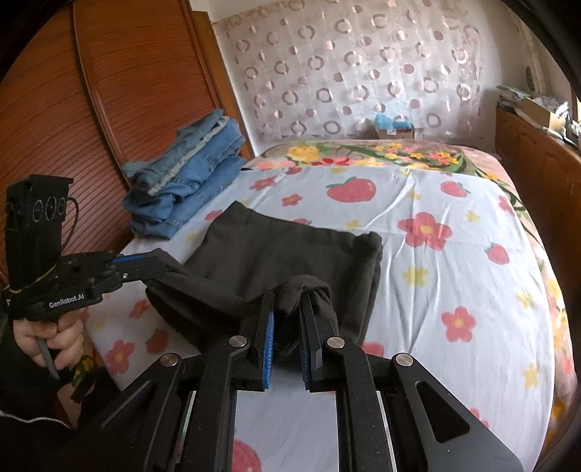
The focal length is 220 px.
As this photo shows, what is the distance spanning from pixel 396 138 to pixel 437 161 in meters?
0.714

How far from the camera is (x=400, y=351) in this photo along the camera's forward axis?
14.0 cm

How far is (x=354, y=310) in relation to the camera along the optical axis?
0.557 ft

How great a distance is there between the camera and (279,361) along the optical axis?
16.0 centimetres

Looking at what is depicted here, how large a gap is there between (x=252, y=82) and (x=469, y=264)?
2295mm

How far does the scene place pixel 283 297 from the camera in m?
0.113

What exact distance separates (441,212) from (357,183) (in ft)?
0.472

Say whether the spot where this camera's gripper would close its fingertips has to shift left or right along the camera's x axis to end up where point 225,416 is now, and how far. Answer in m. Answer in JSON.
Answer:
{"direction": "left", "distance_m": 0.017}

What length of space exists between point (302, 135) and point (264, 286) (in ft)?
6.915

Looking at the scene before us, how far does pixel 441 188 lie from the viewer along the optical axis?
276 mm

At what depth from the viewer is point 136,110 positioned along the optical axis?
27.17 inches

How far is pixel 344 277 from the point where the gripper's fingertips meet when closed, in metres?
0.093

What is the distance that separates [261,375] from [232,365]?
1.0cm

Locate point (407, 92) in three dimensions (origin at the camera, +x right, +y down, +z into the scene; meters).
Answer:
(1.015, -1.222, 1.341)

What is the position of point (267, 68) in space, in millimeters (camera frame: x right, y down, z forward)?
(-156, -1599, 1624)

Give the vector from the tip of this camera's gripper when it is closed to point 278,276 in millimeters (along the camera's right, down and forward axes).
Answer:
(-7, -1, 96)

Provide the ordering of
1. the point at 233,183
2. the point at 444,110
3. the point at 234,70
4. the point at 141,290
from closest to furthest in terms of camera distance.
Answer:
1. the point at 141,290
2. the point at 233,183
3. the point at 444,110
4. the point at 234,70

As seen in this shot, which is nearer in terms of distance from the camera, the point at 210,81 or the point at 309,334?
the point at 309,334

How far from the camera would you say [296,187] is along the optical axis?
1.239ft

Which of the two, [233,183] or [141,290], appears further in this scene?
[233,183]

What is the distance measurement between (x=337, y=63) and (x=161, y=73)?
1403 millimetres

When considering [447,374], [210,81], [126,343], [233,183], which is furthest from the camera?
[210,81]

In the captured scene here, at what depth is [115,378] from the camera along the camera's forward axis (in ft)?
0.541

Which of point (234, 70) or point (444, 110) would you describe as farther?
point (234, 70)

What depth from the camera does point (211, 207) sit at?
16.07 inches

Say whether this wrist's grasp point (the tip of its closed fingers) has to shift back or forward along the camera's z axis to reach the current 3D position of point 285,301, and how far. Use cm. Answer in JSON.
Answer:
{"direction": "back", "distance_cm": 1.8}

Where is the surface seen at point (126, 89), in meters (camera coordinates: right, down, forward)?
(-0.677, -0.651, 0.610)
